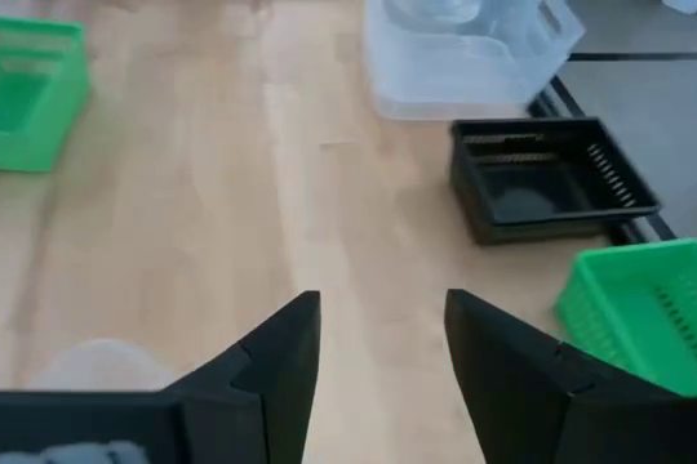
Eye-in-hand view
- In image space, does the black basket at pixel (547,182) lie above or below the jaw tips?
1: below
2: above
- 2
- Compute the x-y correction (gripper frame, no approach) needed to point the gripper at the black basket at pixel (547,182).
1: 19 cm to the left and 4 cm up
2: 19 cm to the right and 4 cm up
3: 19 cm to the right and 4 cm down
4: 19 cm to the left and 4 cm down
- 3
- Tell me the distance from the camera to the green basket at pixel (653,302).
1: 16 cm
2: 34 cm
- 2
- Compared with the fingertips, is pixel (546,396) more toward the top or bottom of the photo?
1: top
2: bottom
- 2
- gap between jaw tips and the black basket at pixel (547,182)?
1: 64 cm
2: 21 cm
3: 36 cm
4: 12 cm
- 3
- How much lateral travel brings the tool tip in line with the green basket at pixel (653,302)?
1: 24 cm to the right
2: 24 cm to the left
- 1
